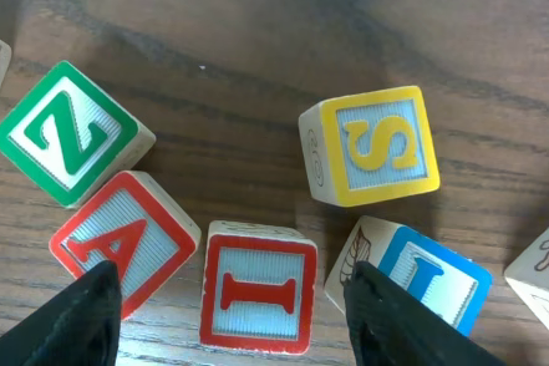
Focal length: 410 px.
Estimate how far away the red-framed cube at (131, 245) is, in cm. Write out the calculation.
Physical size ≈ 2.9 cm
Edge pixels: (88, 202), (166, 280)
Apparent size = sqrt((166 - 88)^2 + (280 - 202)^2) = 110 px
Depth = focal length * physical size / apparent size = 410 * 2.9 / 110 = 10.8 cm
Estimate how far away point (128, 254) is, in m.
0.10
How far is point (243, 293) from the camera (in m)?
0.10
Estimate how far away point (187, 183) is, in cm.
13.7
